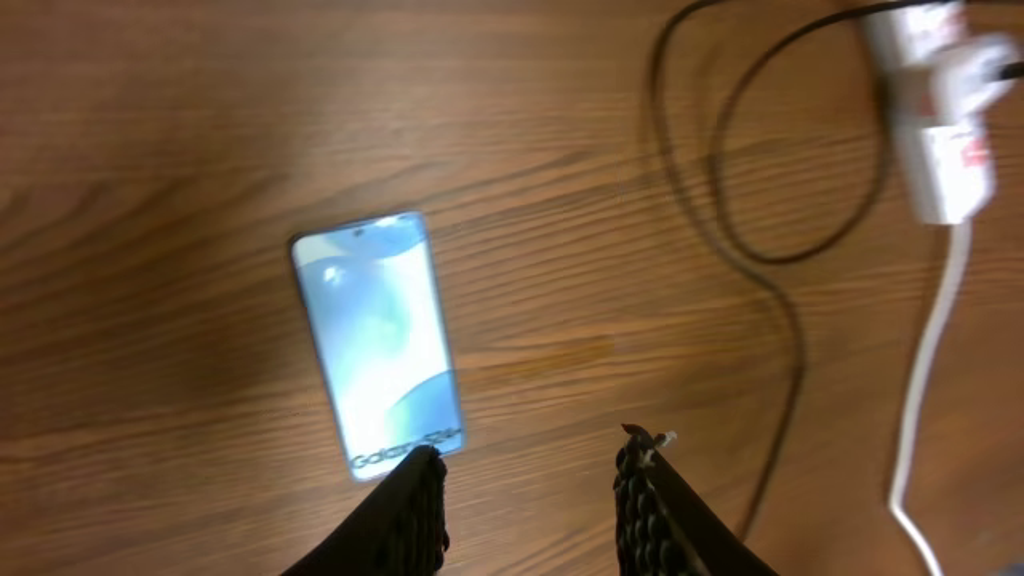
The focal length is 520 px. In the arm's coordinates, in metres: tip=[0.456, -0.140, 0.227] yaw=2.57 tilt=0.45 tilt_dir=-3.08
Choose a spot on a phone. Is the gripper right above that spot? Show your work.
Phone: at (364, 269)
Going straight down, the gripper lands at: (369, 276)
Gap right in the picture ≈ -0.003 m
Gap up in the picture ≈ 0.004 m
Picture right, in the arm's axes = (cos(yaw), sin(yaw)) = (cos(2.57), sin(2.57)) = (-0.841, 0.541)
Picture up, in the arm's axes = (-sin(yaw), cos(yaw)) = (-0.541, -0.841)
Move = gap right × picture right + gap up × picture up = -0.003 × (-0.841, 0.541) + 0.004 × (-0.541, -0.841) = (0.000, -0.005) m
Target = tip + move = (0.456, -0.140) + (0.000, -0.005) = (0.456, -0.145) m
Length of the move = √(0.000² + (-0.005)²) = 0.005 m
Lined up (within 0.02 m)? 0.005 < 0.02, so yes
